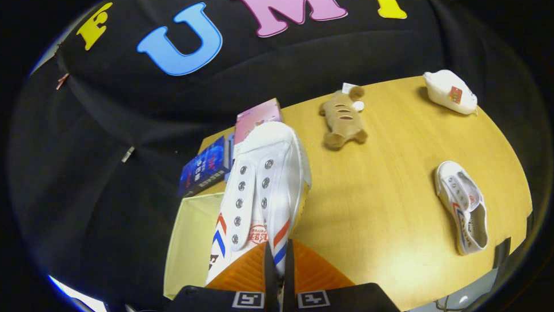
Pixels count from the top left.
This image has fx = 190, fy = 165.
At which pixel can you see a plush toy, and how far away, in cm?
(343, 118), 48.0 centimetres
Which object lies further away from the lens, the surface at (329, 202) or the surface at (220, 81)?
the surface at (220, 81)
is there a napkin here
no
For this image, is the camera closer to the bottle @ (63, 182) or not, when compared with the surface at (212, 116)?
no bottle in view
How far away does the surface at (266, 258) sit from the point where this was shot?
10.5 centimetres
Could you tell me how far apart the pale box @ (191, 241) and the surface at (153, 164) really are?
76.4 centimetres
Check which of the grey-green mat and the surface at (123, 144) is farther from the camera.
not in view
